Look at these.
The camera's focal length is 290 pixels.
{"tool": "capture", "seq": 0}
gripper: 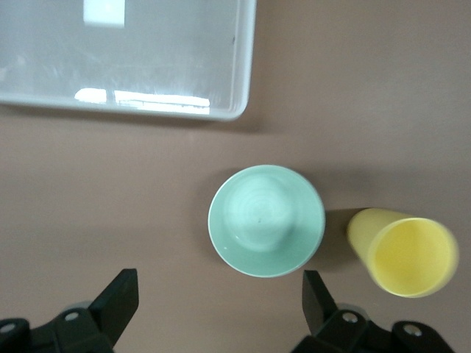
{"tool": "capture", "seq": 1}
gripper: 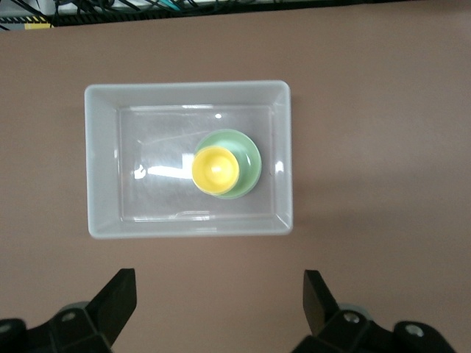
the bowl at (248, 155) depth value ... 51.1 centimetres
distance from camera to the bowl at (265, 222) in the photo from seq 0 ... 33.6 centimetres
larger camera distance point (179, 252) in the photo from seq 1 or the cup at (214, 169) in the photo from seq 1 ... point (179, 252) in the photo from seq 1
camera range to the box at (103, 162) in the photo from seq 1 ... 48.9 centimetres
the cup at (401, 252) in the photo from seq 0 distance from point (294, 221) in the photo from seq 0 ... 11.9 centimetres
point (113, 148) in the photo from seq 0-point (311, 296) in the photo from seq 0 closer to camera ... point (311, 296) in the photo from seq 0
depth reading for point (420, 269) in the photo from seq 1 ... 55.4 centimetres
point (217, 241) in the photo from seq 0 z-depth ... 30.4 centimetres
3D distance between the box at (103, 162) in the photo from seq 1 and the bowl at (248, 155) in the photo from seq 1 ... 25.2 centimetres
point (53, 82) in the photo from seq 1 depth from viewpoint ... 53.6 centimetres
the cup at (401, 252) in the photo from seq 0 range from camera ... 30.9 centimetres
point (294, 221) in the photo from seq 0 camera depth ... 33.3 centimetres
